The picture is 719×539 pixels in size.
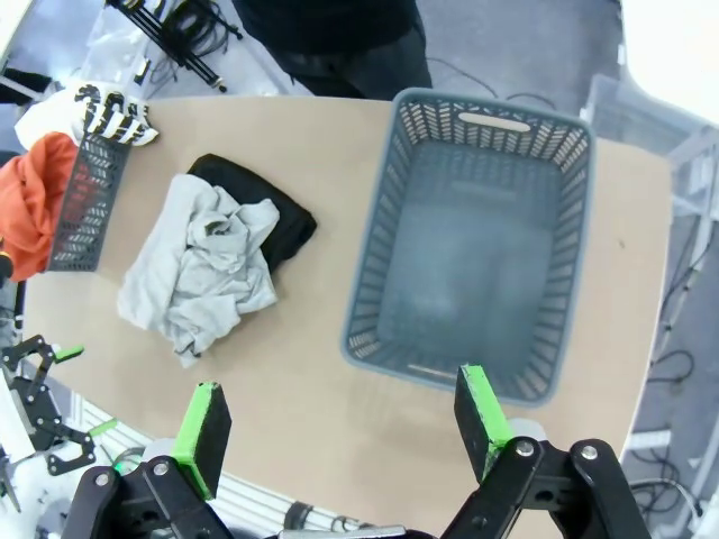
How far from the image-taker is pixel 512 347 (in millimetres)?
485

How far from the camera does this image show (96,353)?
0.655 metres

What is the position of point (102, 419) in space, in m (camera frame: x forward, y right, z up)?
(0.821, -0.629, -0.337)

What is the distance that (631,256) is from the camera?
0.453 meters

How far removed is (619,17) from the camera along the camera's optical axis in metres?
1.239

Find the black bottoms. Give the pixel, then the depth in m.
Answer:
(294,229), 0.535 m

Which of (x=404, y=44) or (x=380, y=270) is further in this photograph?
(x=404, y=44)

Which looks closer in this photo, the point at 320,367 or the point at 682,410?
the point at 320,367

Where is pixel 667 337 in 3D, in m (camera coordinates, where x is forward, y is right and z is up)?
(1.174, 1.116, -0.202)

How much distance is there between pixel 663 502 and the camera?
1113mm

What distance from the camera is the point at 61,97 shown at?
547mm

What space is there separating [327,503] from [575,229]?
0.491m

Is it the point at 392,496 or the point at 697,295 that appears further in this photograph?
the point at 697,295

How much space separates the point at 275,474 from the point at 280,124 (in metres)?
0.529

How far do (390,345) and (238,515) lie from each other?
0.537 meters

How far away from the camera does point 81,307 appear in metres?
0.670

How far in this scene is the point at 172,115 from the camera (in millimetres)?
638

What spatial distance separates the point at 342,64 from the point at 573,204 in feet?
1.621

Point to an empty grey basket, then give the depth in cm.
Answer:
[375,259], 46.3 cm
